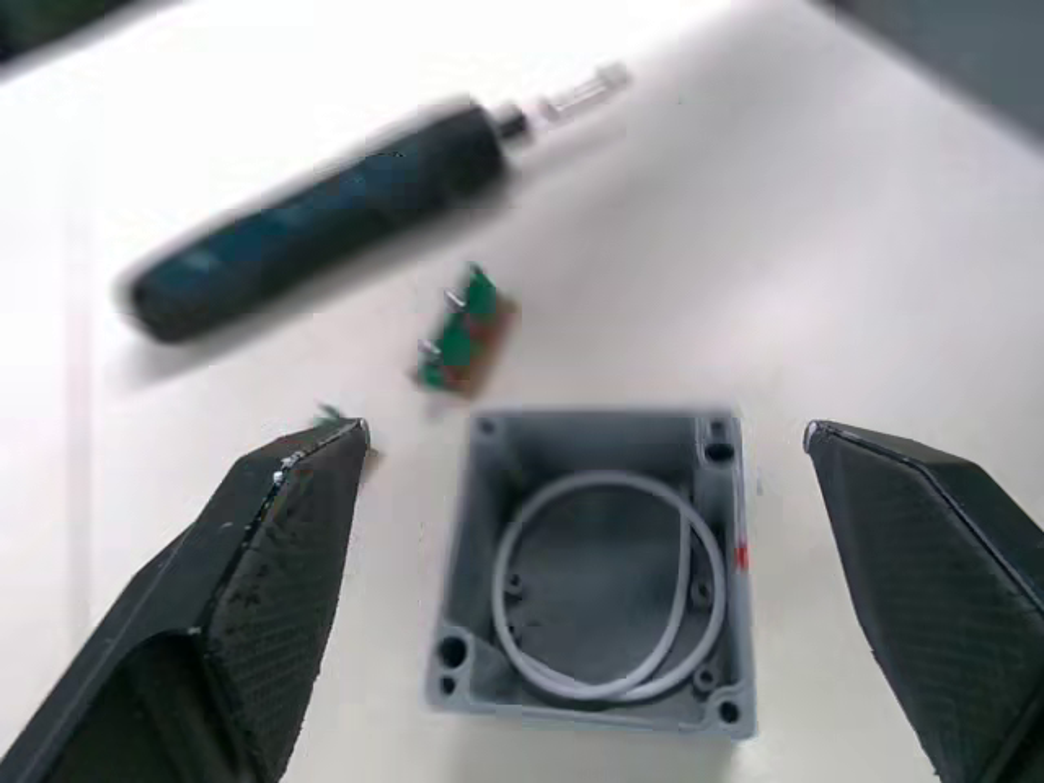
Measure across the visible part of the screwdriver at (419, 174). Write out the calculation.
True size: about 23.5 cm
Endpoints: (135, 318), (625, 71)
Size in pixels = sqrt((625 - 135)^2 + (318 - 71)^2) = 549 px
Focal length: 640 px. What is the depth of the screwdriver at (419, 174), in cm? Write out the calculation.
Distance = focal length * true size / size in pixels = 640 * 23.5 / 549 = 27.4 cm
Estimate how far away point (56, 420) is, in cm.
25.8
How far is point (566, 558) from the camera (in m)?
0.17
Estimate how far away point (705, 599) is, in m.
0.15
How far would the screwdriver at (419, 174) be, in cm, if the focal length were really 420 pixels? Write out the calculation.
Distance = focal length * true size / size in pixels = 420 * 23.5 / 549 = 18.0 cm
